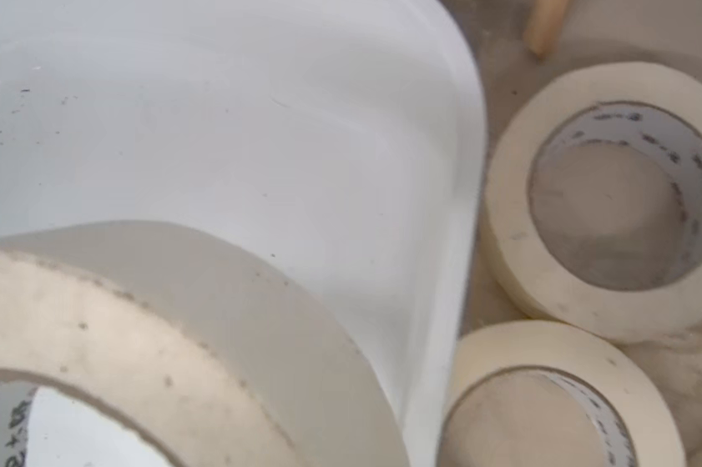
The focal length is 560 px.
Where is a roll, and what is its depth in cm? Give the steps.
Location: (641, 107)
Endpoints: (588, 330), (668, 68)
Apparent size = sqrt((668 - 588)**2 + (330 - 68)**2) = 274 px
Real size ~ 11.7 cm
Depth = focal length * real size / apparent size = 560 * 11.7 / 274 = 23.9 cm
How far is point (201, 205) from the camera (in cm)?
31.4
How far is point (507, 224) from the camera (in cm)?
25.4
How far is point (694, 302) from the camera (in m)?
0.24
